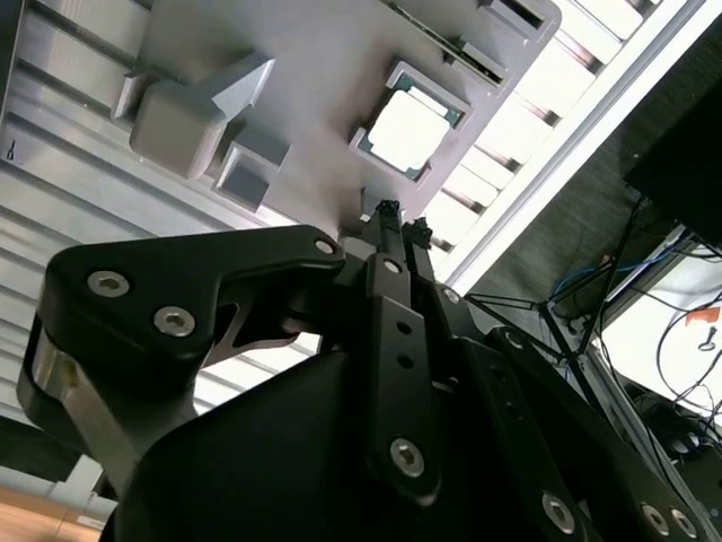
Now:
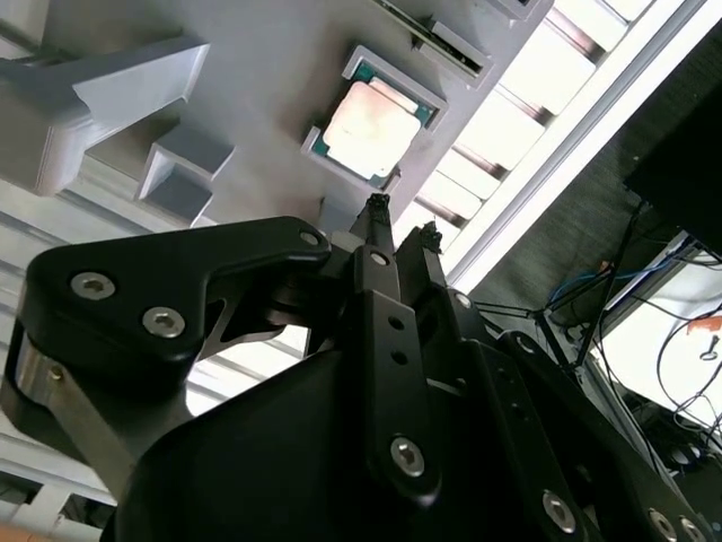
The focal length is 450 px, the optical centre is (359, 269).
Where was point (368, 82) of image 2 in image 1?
[407, 91]
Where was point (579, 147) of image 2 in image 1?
[581, 144]
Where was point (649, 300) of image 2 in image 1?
[648, 292]
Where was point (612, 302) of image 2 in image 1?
[612, 293]
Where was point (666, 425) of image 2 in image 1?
[666, 414]
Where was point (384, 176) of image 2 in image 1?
[417, 169]
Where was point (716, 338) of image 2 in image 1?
[714, 329]
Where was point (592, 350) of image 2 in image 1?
[594, 341]
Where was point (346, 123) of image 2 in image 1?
[388, 124]
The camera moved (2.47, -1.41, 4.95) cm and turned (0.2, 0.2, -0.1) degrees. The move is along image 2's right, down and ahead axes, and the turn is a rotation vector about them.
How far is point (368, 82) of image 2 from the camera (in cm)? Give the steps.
In image 1: (407, 91)
Lens distortion: small
Corrected for the turn = (407, 91) rotated by (-0.2, -0.2, 0.1) degrees = (406, 93)
Shift in x = 406 - 368 = 38 px
Pixels from centre = 406 - 359 = 47 px
Depth = (focal length × move right - pixels from centre × move ahead) / shift = (450 × 2.47 - 47 × 4.95) / 38 = (1111.5 - 232.65) / 38 = 878.85 / 38 = 23.1 cm
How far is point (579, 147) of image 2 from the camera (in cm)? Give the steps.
In image 1: (581, 144)
Lens distortion: small
Corrected for the turn = (581, 144) rotated by (-0.2, -0.2, 0.1) degrees = (579, 146)
Shift in y = 146 - 147 = -1 px, too small to triangulate
Depth ≈ 26.7 cm
